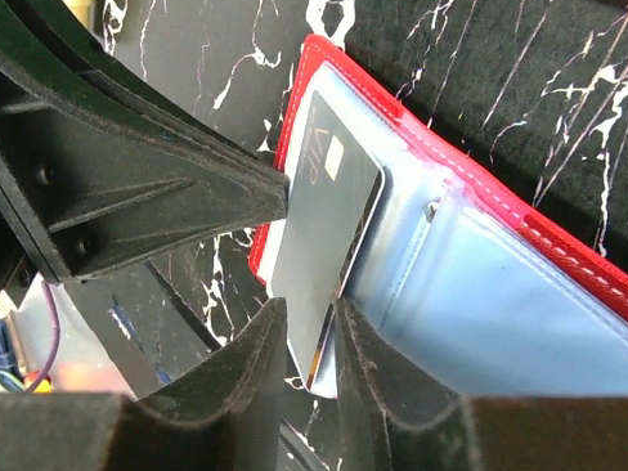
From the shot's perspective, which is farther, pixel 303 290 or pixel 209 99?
pixel 209 99

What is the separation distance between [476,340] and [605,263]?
31mm

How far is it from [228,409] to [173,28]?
0.683ft

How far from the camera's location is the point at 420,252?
12.1 centimetres

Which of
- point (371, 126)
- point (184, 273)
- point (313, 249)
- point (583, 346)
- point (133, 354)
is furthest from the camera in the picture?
point (133, 354)

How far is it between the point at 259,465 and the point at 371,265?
6.3cm

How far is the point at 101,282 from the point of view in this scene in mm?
387

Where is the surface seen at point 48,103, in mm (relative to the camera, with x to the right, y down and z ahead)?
(-72, -36, 136)

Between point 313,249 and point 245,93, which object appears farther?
point 245,93

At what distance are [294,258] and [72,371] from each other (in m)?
0.434

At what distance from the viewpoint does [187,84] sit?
0.233 meters

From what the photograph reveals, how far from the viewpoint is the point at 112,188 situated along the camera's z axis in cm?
16.5

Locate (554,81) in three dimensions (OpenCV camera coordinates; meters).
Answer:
(0.056, -0.036, 0.118)

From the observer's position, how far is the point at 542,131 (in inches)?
4.82

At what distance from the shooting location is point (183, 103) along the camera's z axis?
0.789 ft

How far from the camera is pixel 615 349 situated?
0.291 feet

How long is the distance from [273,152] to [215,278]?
0.278ft

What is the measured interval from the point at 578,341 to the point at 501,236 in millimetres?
25

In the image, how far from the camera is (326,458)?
8.67 inches

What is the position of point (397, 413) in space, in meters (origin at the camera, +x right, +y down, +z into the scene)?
(0.011, 0.024, 0.067)

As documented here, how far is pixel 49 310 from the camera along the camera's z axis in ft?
1.732

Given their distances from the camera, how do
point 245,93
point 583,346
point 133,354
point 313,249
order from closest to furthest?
point 583,346 → point 313,249 → point 245,93 → point 133,354

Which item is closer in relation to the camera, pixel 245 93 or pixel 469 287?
pixel 469 287
